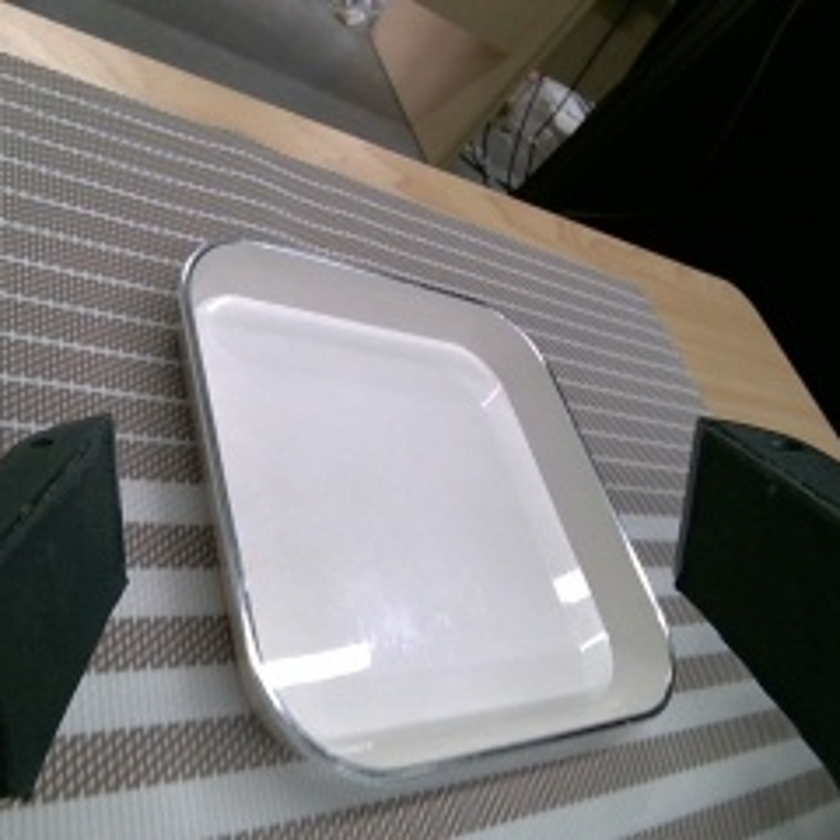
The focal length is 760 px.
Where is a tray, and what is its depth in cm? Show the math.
Location: (400, 526)
Edges: (379, 273), (476, 757)
Size in pixels = √((476 - 379)² + (757 - 273)²) = 494 px
True size ≈ 15.4 cm
Distance = focal length × true size / size in pixels = 760 × 15.4 / 494 = 23.7 cm
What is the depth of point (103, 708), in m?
0.152
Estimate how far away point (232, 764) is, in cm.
16.1
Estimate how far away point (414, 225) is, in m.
0.330
